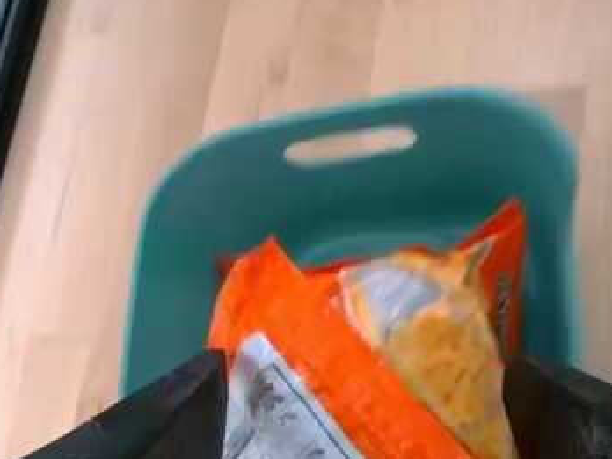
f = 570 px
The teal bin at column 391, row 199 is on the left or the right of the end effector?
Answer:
right
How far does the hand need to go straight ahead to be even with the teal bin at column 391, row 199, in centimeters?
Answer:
~12.5 cm
